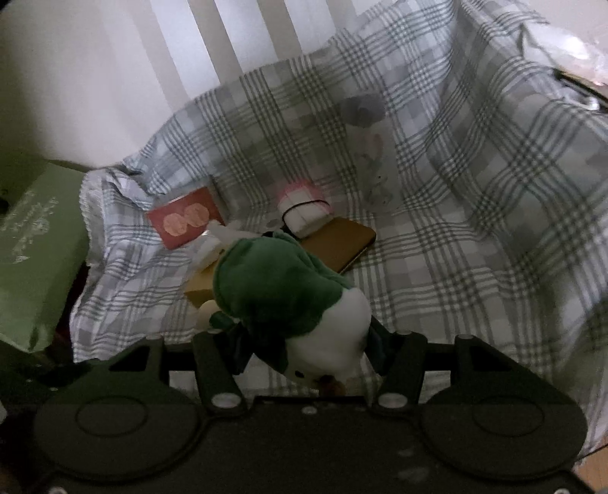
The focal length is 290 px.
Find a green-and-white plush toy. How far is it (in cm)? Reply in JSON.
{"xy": [298, 311], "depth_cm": 10.3}
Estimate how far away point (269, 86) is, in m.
0.447
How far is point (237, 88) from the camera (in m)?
0.458
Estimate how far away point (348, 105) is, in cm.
34.1
